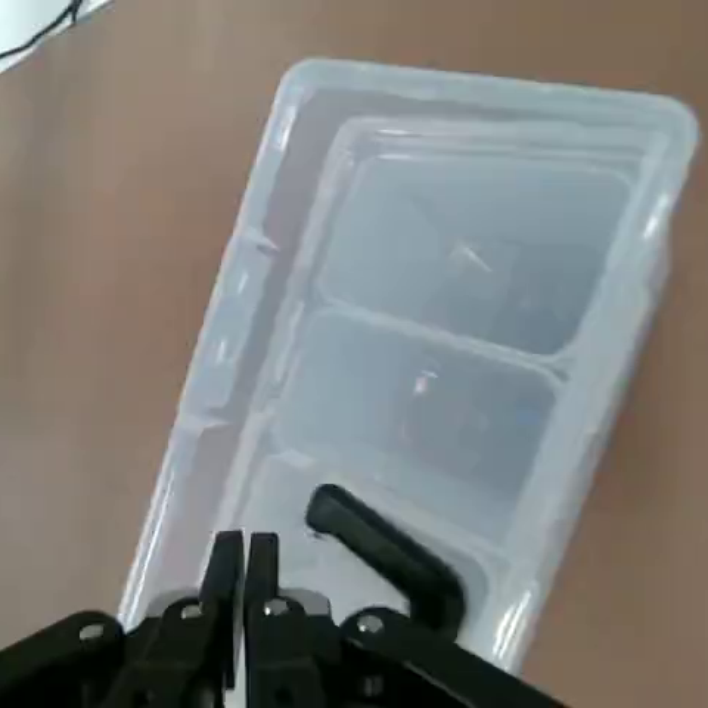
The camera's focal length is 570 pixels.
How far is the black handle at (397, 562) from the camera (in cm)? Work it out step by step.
Real size ≈ 5.3 cm
Edges: (318, 490), (463, 622)
Size in pixels = sqrt((463 - 318)^2 + (622 - 490)^2) = 196 px
Distance = focal length * real size / size in pixels = 570 * 5.3 / 196 = 15.4 cm
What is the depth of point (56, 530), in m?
0.443
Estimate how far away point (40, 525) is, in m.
0.458
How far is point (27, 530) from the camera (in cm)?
47.0
